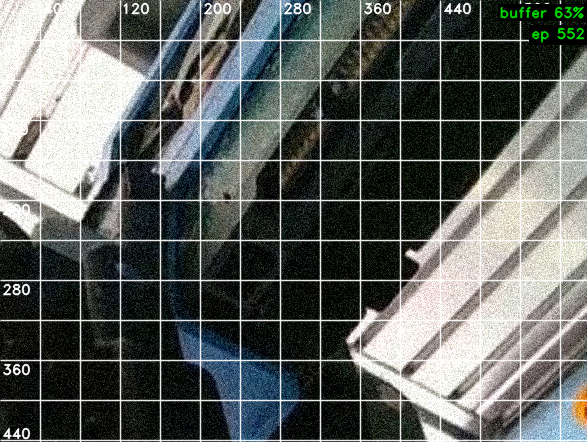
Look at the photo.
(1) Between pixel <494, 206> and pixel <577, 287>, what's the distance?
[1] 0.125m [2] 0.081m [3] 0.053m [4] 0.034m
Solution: [2]
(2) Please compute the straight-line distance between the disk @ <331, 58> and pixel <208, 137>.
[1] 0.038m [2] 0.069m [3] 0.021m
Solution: [1]
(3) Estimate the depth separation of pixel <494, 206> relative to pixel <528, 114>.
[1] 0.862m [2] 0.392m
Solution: [2]
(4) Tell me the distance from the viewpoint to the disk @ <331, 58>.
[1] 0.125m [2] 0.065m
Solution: [1]
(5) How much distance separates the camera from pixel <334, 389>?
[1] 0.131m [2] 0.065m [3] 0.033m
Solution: [1]
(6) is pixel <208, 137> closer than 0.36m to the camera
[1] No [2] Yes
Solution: [2]
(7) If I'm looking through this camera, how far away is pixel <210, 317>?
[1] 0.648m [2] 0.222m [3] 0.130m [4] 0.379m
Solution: [3]
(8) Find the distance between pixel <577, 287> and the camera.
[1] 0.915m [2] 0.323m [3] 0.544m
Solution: [3]
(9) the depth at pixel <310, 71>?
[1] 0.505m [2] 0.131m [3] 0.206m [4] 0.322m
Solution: [2]
